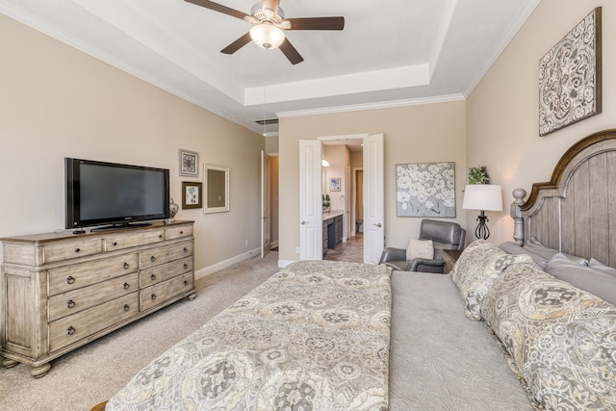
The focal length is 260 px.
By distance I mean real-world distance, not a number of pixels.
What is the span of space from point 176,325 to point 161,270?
2.03ft

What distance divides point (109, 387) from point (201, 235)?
253 cm

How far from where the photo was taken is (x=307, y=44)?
10.0 ft

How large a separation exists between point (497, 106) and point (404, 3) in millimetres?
1408

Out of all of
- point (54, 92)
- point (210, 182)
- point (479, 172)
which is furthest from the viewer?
point (210, 182)

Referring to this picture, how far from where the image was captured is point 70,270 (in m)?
2.09

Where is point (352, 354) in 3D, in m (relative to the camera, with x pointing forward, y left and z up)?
(1.01, -0.17, -0.58)

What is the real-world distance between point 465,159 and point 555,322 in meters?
3.60

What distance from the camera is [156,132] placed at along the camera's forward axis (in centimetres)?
344

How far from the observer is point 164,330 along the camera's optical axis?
2594mm

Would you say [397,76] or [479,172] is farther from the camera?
[397,76]

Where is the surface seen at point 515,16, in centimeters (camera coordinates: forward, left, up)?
(222, -175, 159)

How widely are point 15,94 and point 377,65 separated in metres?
3.75

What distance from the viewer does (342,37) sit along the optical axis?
2910 mm

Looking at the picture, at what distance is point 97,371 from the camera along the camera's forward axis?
1994 mm

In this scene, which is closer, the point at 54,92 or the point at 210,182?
the point at 54,92

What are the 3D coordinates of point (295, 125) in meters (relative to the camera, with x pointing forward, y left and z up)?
(4.74, 0.22, 1.44)

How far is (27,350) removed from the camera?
194cm

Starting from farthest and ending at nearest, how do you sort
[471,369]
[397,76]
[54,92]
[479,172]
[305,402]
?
[397,76]
[479,172]
[54,92]
[471,369]
[305,402]

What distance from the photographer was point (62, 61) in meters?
2.46

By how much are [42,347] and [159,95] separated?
293 cm

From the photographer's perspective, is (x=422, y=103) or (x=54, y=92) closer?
(x=54, y=92)

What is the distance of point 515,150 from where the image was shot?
7.78 feet
